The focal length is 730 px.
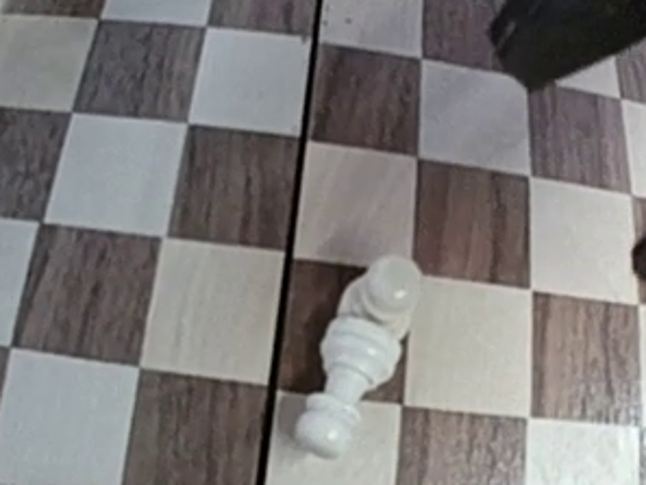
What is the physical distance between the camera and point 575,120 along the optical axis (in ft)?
0.624

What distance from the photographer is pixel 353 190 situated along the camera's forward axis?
0.174 metres

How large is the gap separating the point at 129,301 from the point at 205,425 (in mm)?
33

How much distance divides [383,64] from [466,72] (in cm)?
2.3

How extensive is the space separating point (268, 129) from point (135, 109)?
0.034 meters

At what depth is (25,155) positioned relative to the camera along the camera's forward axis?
0.554 feet

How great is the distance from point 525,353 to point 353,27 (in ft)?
0.316

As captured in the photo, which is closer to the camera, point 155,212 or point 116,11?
point 155,212

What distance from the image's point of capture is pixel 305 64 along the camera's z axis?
7.34 inches

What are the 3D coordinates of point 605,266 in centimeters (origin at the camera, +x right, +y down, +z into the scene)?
(7.1, 0.6, 17.5)

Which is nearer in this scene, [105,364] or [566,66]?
[566,66]

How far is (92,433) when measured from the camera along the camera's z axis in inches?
5.75

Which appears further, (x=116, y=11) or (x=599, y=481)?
(x=116, y=11)

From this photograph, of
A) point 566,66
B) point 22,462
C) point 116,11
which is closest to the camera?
point 566,66

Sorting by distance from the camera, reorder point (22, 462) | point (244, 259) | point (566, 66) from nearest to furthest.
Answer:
1. point (566, 66)
2. point (22, 462)
3. point (244, 259)

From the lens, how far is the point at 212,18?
18.9cm

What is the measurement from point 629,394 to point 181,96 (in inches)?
5.20

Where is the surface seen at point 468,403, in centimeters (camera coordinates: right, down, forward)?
(3.3, 3.5, 15.8)

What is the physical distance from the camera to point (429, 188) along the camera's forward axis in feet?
0.580

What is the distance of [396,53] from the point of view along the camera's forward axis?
191mm

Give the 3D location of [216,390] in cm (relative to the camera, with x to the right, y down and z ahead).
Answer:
(-2.3, 3.2, 15.3)

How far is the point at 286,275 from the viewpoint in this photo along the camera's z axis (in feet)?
0.543

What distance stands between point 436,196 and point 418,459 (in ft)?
0.206
